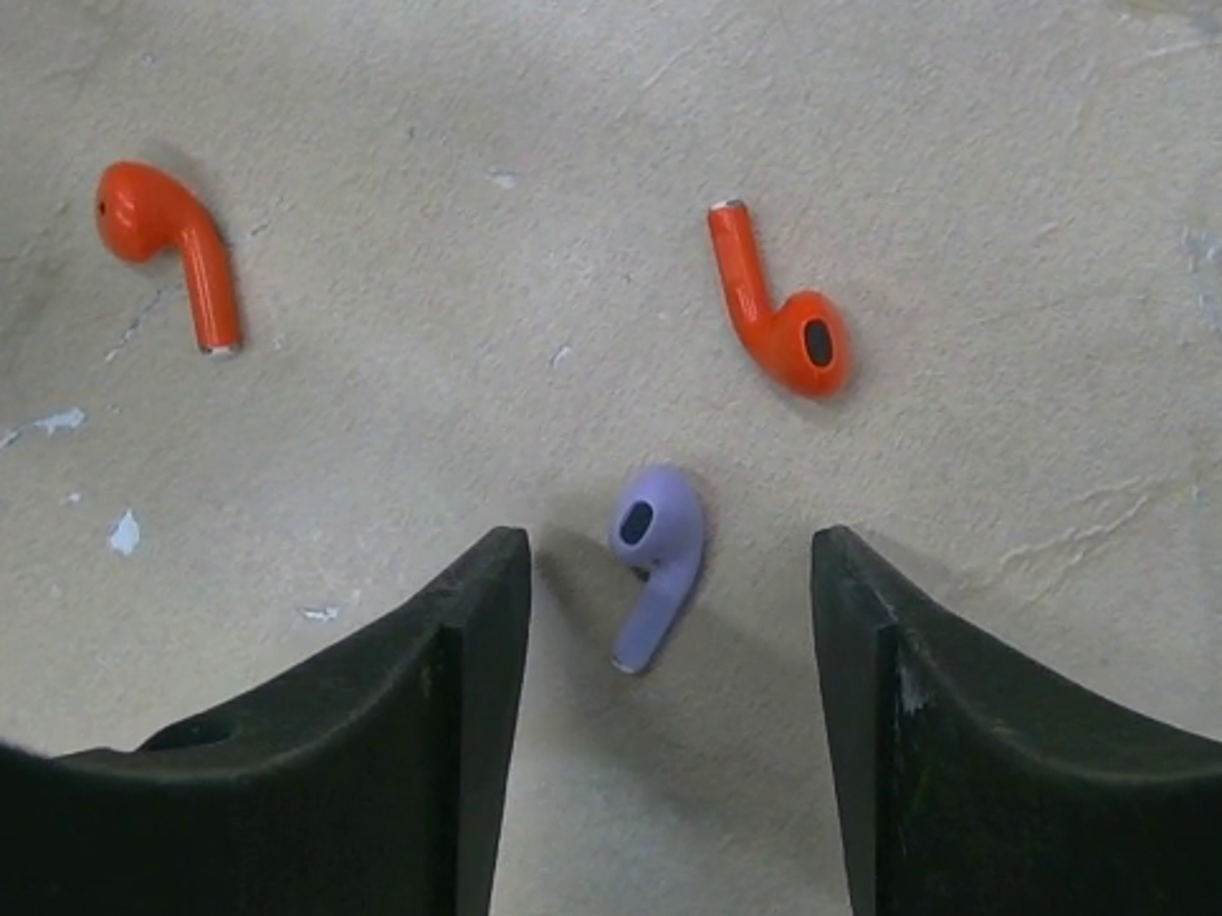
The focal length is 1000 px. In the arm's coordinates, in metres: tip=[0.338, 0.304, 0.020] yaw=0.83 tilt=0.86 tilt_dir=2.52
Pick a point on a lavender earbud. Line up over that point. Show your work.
Lavender earbud: pixel (656, 525)
Going straight down, the gripper lands at: (669, 548)
Error right in the picture ≈ -0.002 m
Error up in the picture ≈ 0.004 m
Picture right, in the arm's axes = (cos(yaw), sin(yaw)) = (cos(0.83), sin(0.83)) = (0.675, 0.738)
Picture up, in the arm's axes = (-sin(yaw), cos(yaw)) = (-0.738, 0.675)
Move = error right × picture right + error up × picture up = -0.002 × (0.675, 0.738) + 0.004 × (-0.738, 0.675) = (-0.004, 0.001) m
Target = tip + move = (0.338, 0.304) + (-0.004, 0.001) = (0.334, 0.305) m
Distance to move = √((-0.004)² + 0.001²) = 0.004 m
Already lined up (within 0.02 m)? 0.004 < 0.02, so yes
